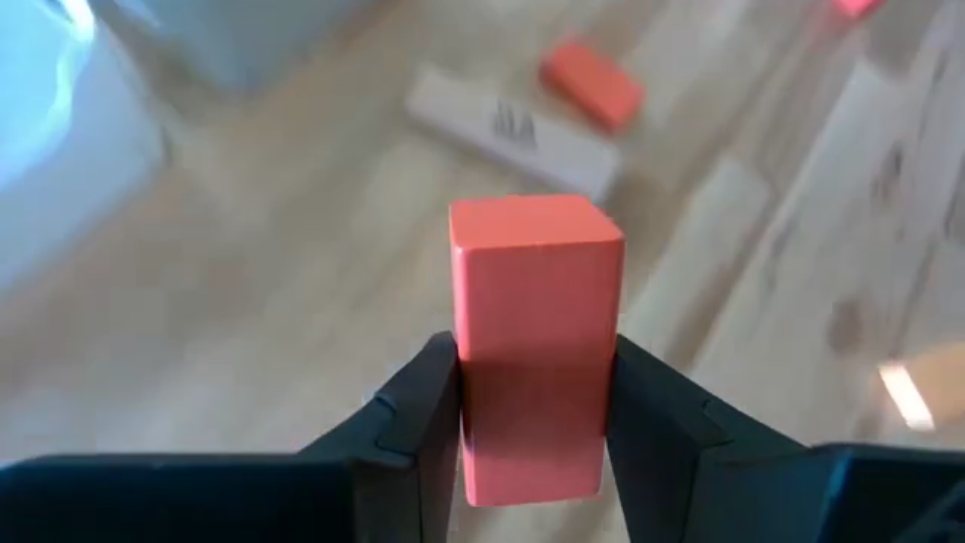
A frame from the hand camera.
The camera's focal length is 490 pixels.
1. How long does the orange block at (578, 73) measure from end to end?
I'd put the orange block at (578, 73) at 6 cm.
